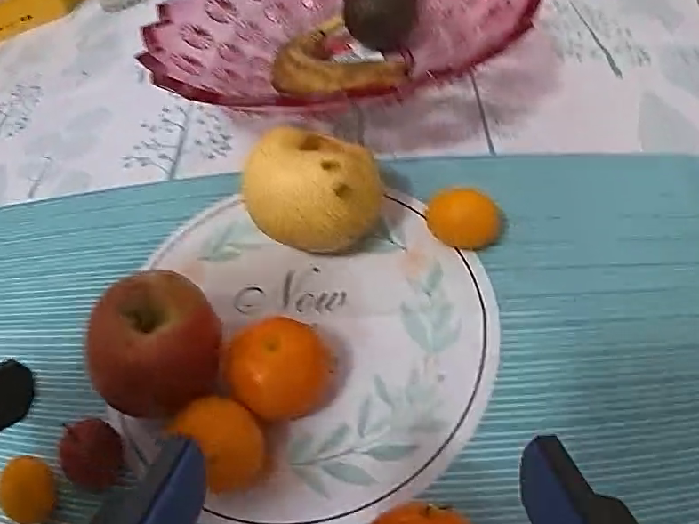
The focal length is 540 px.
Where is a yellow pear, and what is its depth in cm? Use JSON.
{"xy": [314, 189], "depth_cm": 24.6}
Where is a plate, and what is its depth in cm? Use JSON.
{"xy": [215, 41], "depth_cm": 37.4}
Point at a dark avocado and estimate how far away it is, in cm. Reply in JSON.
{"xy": [378, 9], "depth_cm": 35.2}
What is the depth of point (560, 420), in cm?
22.6
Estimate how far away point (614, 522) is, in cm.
8.1
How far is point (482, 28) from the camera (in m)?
0.339
